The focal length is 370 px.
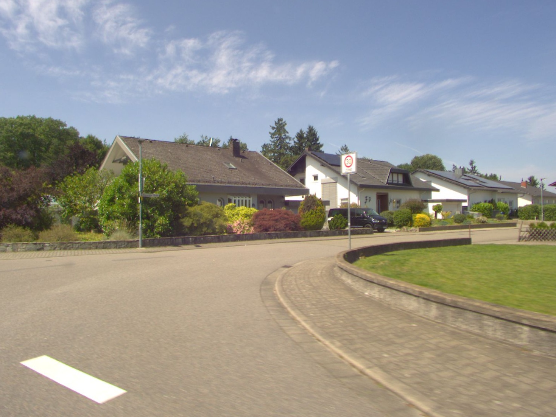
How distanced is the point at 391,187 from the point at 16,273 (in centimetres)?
3665

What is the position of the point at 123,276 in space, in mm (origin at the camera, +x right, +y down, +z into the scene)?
(-3803, 1612, 8883)

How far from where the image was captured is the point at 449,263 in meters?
10.8

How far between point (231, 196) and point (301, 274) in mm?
18165

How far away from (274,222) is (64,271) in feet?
48.8

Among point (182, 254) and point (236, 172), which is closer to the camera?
point (182, 254)

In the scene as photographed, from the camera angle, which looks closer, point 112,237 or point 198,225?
point 112,237

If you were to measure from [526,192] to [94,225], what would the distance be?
221 ft

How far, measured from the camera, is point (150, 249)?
56.3 ft

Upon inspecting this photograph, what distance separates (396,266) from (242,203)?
1821 centimetres

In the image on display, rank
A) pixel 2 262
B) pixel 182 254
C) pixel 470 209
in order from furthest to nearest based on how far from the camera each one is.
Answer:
pixel 470 209 → pixel 182 254 → pixel 2 262

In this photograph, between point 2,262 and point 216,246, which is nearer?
point 2,262

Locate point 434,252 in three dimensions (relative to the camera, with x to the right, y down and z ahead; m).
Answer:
(5.67, 1.53, 13.96)

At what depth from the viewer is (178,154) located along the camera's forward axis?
28738 mm

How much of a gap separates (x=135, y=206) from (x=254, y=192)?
32.8 feet

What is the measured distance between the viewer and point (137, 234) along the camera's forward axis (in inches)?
772

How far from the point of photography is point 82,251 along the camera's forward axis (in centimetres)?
1597

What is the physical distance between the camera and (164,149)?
94.2 ft

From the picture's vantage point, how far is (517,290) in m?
7.09

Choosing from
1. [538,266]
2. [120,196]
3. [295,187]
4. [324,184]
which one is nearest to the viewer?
[538,266]

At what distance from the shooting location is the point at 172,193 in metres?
20.3

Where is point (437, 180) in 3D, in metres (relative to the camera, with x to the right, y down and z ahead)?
(22.46, -3.81, 54.08)

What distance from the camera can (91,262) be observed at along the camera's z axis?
1160 centimetres
